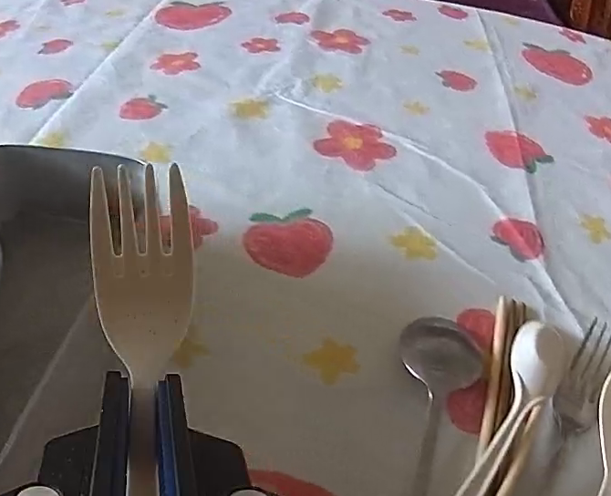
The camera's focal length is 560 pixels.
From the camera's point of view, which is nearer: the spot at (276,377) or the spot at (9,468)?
The spot at (9,468).

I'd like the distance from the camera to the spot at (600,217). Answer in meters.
0.347 m.

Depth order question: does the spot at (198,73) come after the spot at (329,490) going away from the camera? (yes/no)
Yes.

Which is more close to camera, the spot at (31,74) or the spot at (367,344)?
The spot at (367,344).

